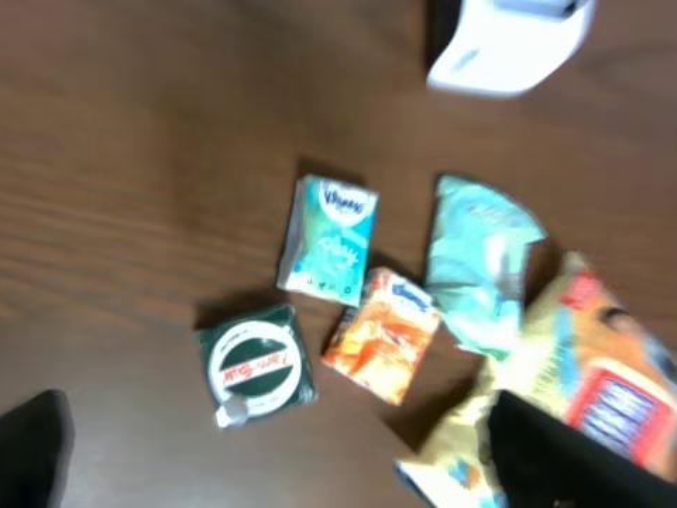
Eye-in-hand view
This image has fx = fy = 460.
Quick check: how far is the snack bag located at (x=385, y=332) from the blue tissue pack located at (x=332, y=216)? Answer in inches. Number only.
3.2

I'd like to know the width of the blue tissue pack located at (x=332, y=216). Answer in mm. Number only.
52

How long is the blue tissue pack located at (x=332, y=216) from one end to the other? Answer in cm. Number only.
7.4

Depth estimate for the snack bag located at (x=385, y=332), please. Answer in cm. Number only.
28.9

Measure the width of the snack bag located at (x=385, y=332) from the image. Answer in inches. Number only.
2.2

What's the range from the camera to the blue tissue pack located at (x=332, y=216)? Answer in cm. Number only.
28.7

